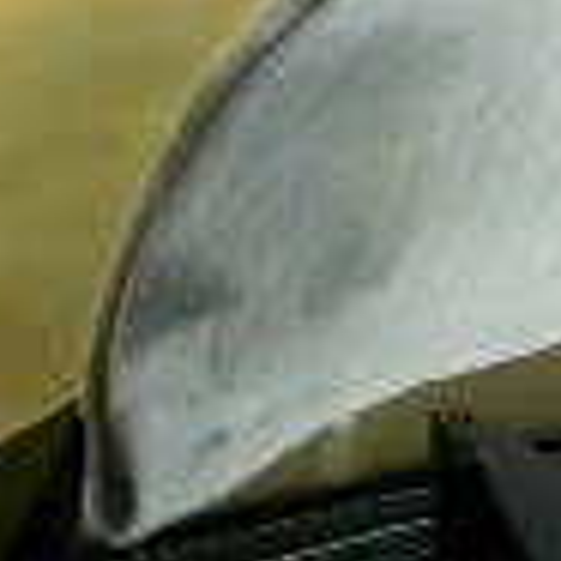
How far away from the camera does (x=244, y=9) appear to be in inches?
6.58

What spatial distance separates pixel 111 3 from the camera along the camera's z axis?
0.155 m

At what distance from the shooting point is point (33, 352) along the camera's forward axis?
19.1 centimetres

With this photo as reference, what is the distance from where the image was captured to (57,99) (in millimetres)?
161

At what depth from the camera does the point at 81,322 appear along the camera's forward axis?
0.193 metres

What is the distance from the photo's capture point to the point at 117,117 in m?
0.168

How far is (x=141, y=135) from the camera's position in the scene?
0.567ft

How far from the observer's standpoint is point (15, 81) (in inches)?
6.06
